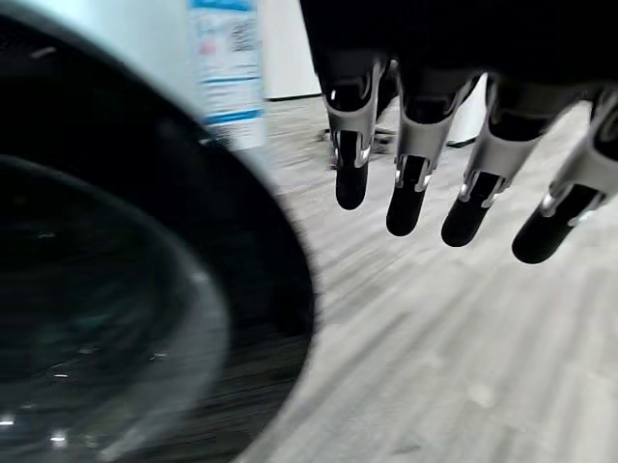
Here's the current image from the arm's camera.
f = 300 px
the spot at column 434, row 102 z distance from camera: 10.3 cm
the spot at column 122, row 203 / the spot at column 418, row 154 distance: 13.1 cm
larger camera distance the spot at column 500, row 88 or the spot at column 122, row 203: The spot at column 122, row 203
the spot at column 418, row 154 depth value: 13.1 cm
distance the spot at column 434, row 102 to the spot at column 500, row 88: 3.1 cm
